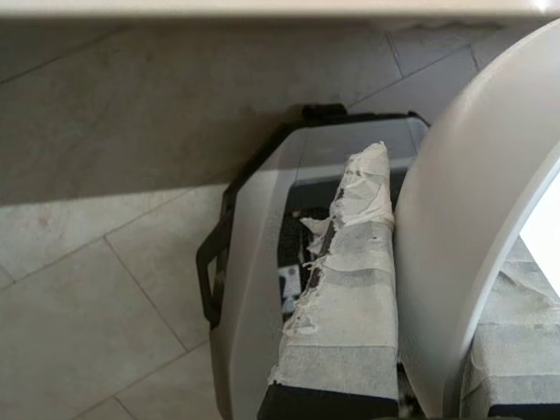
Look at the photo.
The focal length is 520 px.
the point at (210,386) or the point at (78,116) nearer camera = point at (78,116)
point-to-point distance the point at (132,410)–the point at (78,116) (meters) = 0.67
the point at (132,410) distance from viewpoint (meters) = 1.26
